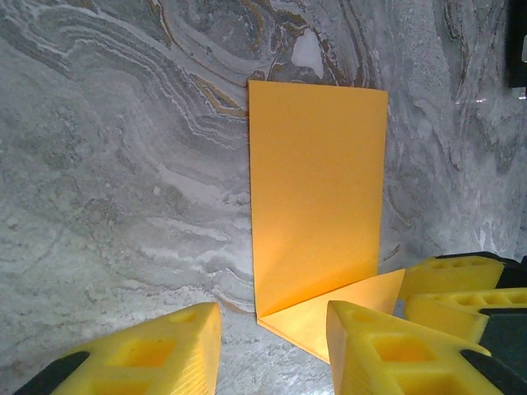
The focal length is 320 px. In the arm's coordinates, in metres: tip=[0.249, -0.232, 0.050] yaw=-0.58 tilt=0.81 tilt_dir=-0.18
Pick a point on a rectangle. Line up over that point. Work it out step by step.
Rectangle: at (317, 182)
Going straight down, the gripper lands at: (201, 281)
Offset right in the image ~ 0.064 m
Offset up in the image ~ 0.031 m
Image right, in the arm's axes = (cos(yaw), sin(yaw)) = (cos(-0.58), sin(-0.58)) = (0.836, -0.548)
Image up, in the arm's axes = (-sin(yaw), cos(yaw)) = (0.548, 0.836)
Move = offset right * image right + offset up * image up = 0.064 * (0.836, -0.548) + 0.031 * (0.548, 0.836) = (0.070, -0.009) m
New position = tip + move = (0.249, -0.232) + (0.070, -0.009) = (0.319, -0.241) m
Distance to move = sqrt(0.070**2 + (-0.009)**2) = 0.071 m
Lined up to begin with (within 0.02 m)? 0.071 >= 0.02, so no
